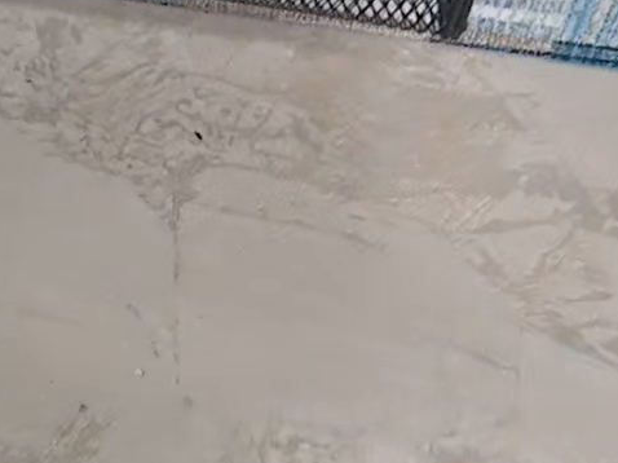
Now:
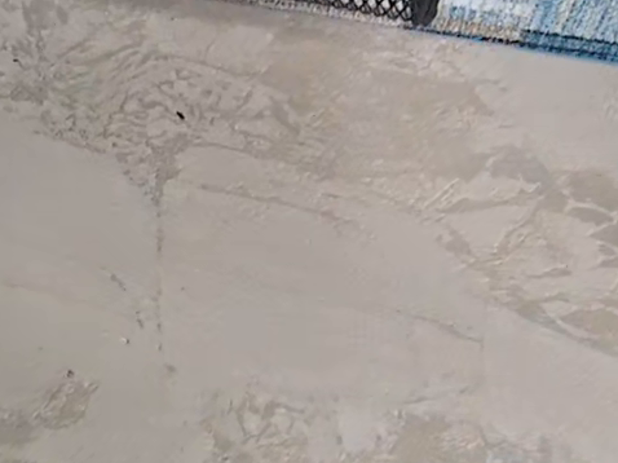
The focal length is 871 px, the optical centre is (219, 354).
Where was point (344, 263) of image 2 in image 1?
[370, 288]
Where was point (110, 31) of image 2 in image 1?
[126, 49]
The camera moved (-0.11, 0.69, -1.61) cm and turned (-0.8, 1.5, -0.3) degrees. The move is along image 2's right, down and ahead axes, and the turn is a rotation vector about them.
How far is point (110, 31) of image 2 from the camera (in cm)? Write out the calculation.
Match in image 1: (126, 49)
Lens distortion: small, but non-square pixels can throw off triangulation
Depth by eye ≈ 43.4 cm
